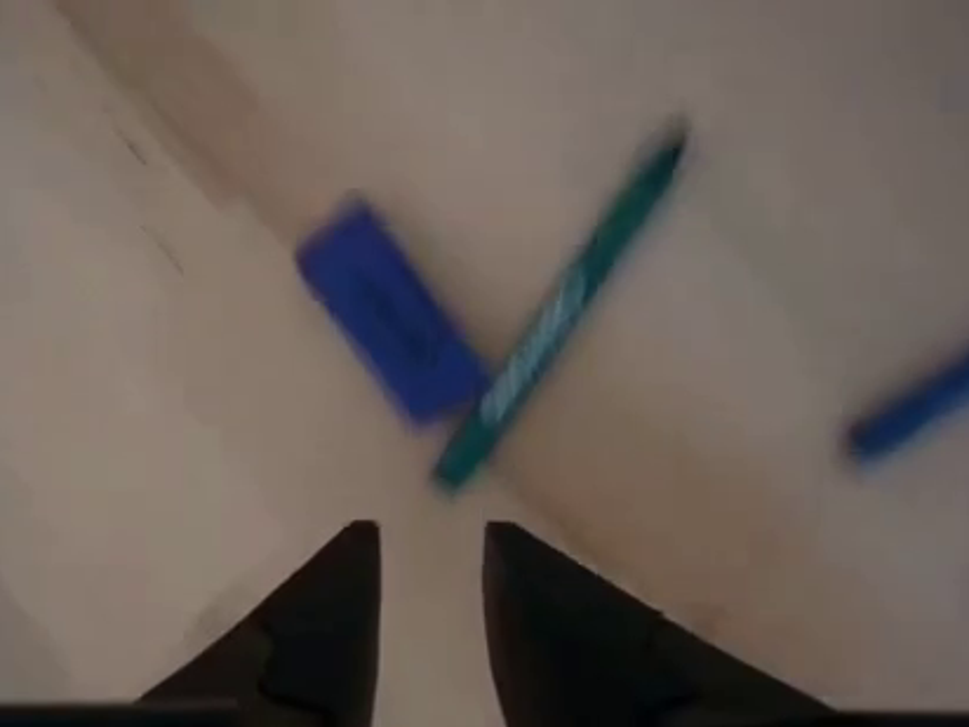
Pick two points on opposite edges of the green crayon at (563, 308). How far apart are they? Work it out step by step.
Real size ~ 9.1 cm
Endpoints: (442, 488), (686, 127)
Apparent size = sqrt((686 - 442)**2 + (488 - 127)**2) = 436 px
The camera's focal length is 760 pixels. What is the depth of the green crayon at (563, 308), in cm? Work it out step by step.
Distance = focal length * real size / apparent size = 760 * 9.1 / 436 = 15.9 cm
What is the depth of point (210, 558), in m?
0.188
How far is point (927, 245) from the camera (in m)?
0.147
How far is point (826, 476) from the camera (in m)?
0.154
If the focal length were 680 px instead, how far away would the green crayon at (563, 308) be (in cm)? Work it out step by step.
Distance = focal length * real size / apparent size = 680 * 9.1 / 436 = 14.2 cm
